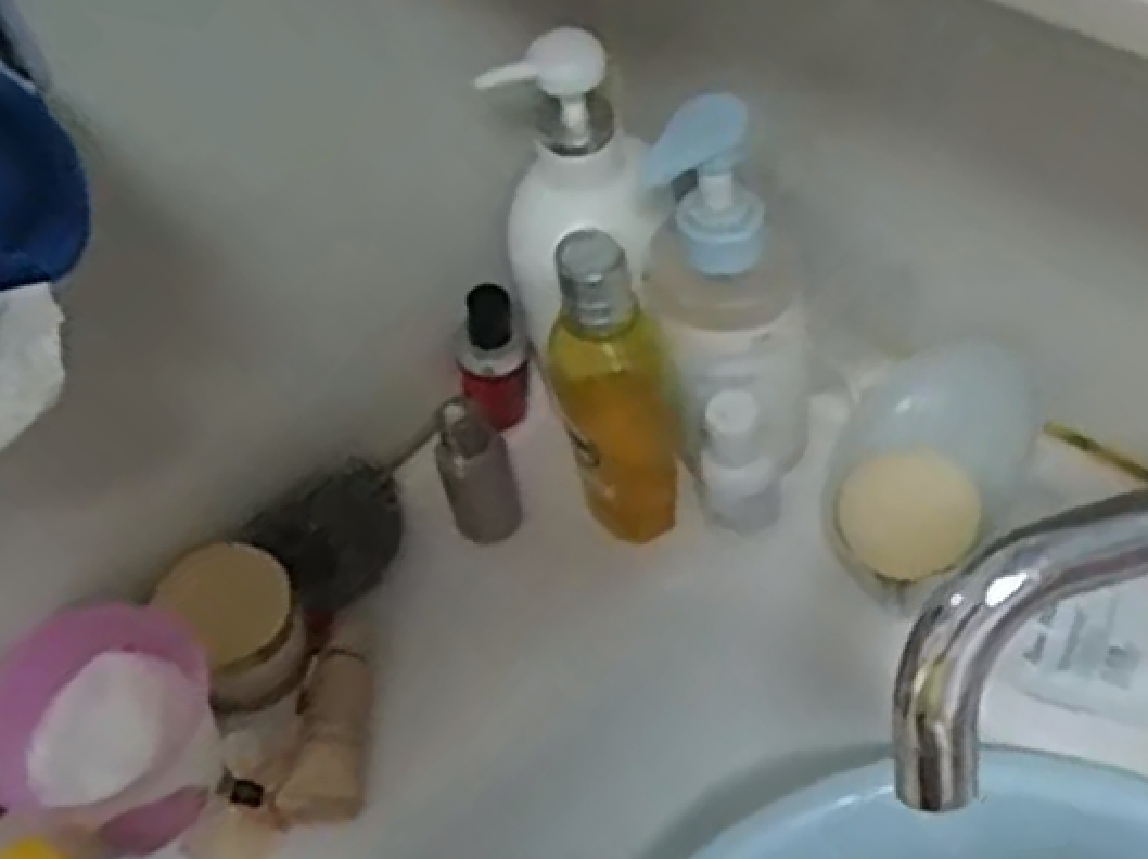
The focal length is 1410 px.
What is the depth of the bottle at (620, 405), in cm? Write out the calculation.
Endpoints: (565, 235), (662, 535)
Real size ≈ 13.4 cm
Apparent size = √((662 − 565)² + (535 − 235)²) = 315 px
Depth = focal length × real size / apparent size = 1410 × 13.4 / 315 = 60.0 cm
